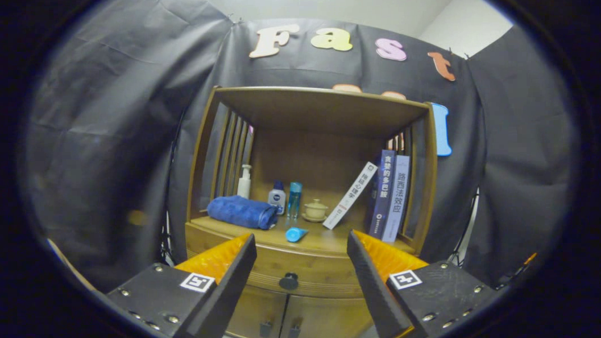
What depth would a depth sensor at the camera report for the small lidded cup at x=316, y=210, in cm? The small lidded cup at x=316, y=210 appears at a camera distance of 56.8 cm.
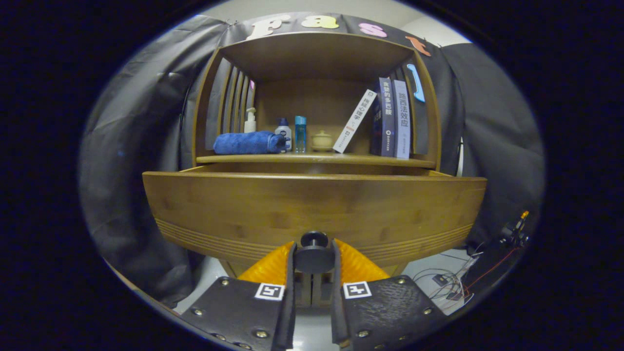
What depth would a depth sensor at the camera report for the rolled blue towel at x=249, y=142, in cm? The rolled blue towel at x=249, y=142 appears at a camera distance of 32.4 cm.
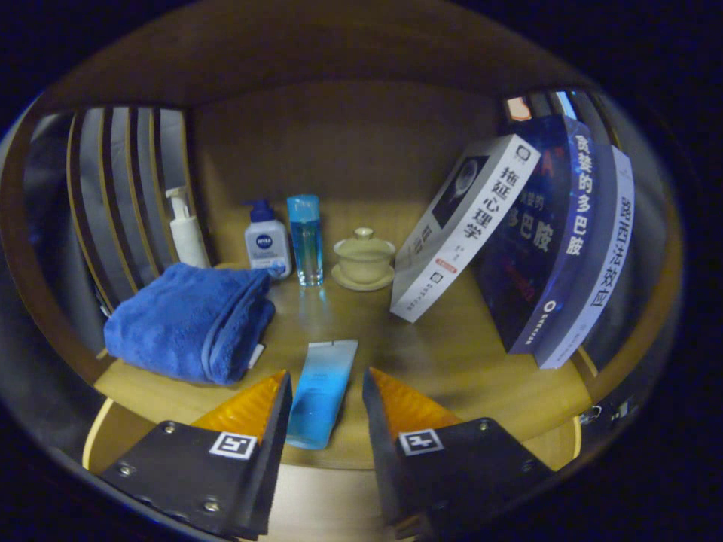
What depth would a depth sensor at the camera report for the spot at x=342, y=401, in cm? The spot at x=342, y=401 appears at a camera distance of 16.6 cm.
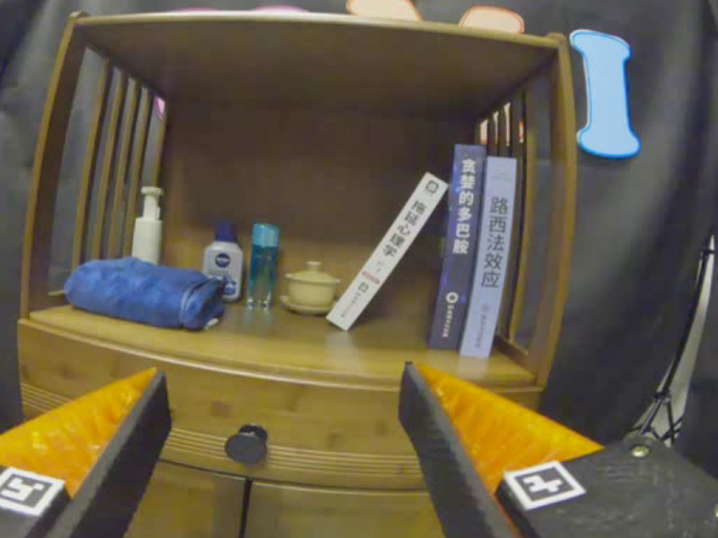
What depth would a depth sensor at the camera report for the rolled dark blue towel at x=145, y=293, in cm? The rolled dark blue towel at x=145, y=293 appears at a camera distance of 46.0 cm.
